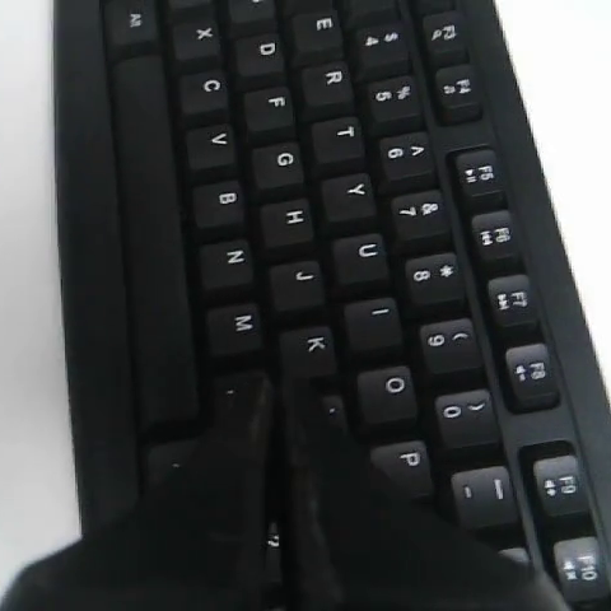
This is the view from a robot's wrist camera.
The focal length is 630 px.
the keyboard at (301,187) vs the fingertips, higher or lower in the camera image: Higher.
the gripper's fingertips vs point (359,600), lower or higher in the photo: Higher.
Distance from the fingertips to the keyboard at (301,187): 9 cm.
